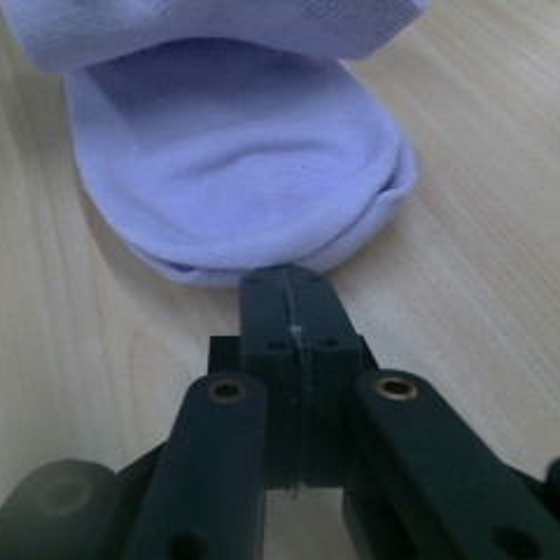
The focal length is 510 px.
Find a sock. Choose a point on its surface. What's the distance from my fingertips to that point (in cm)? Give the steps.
Where the fingertips would meet: pixel (275, 309), depth ≈ 11.2 cm
Sock: pixel (243, 152), depth ≈ 12.9 cm
Forward = object depth - fingertip depth = 12.9 - 11.2 = 1.7 cm
Right of the fingertips ≈ -0.7 cm
Down from the fingertips ≈ -3.9 cm
Total distance = sqrt(forward^2 + right^2 + down^2) = sqrt(1.7^2 + (-0.7)^2 + (-3.9)^2) = 4.3 cm
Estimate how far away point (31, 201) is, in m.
0.142
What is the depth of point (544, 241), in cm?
12.2
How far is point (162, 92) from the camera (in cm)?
14.1
